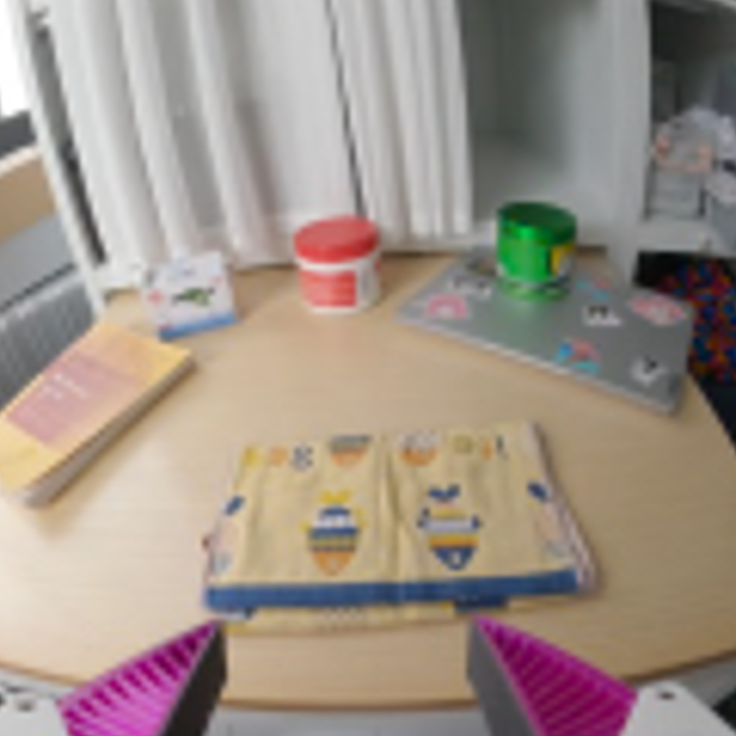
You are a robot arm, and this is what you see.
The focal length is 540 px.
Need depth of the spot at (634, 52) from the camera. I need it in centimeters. That's 54.6 cm.
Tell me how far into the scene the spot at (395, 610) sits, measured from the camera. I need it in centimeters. Approximately 31.8 cm.
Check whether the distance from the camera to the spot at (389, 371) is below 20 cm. no
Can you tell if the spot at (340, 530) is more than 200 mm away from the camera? yes
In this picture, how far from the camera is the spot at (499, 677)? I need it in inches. Estimated at 4.3 in.
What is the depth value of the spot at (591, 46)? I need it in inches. About 25.6 in from the camera.
